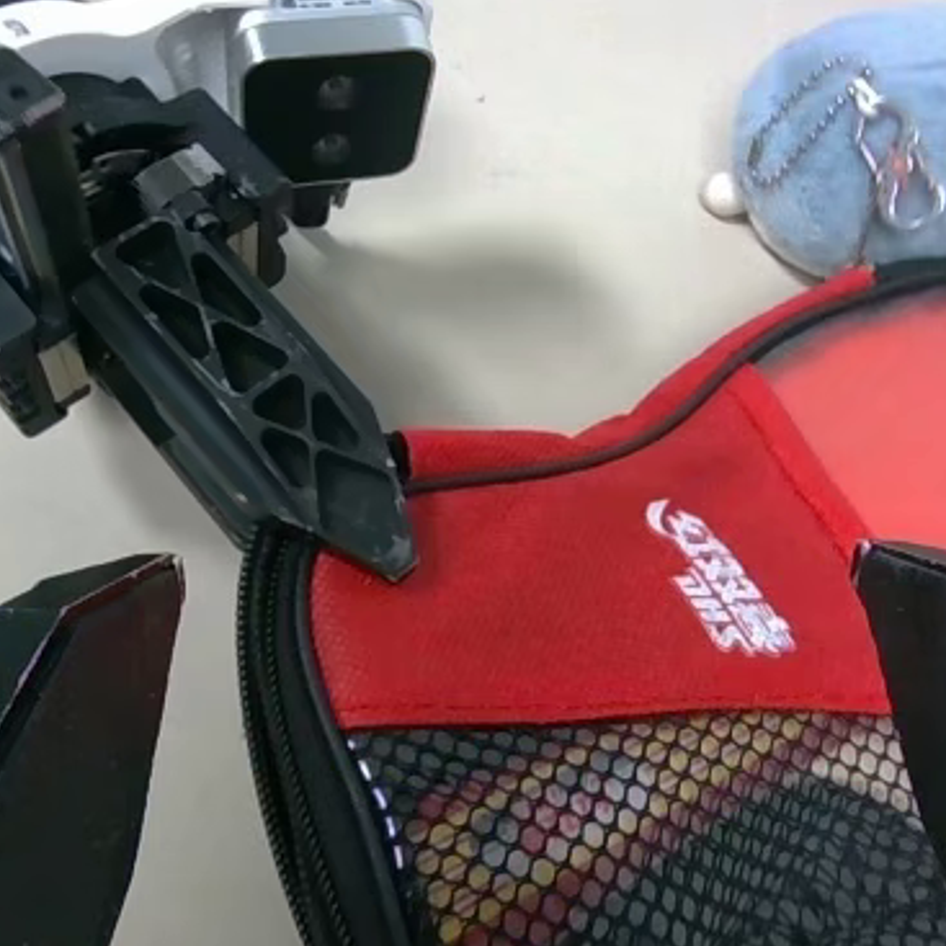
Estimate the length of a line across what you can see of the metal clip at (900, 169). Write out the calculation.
True size ≈ 3.3 cm
Edge pixels: (875, 88), (919, 228)
Size in pixels = √((919 − 875)² + (228 − 88)²) = 147 px
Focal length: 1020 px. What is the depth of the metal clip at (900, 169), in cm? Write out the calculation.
Depth = focal length × true size / size in pixels = 1020 × 3.3 / 147 = 22.9 cm
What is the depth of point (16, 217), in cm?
14.7
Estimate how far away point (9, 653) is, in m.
0.074
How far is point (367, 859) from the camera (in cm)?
13.2
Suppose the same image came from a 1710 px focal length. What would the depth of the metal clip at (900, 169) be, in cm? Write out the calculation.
Depth = focal length × true size / size in pixels = 1710 × 3.3 / 147 = 38.4 cm
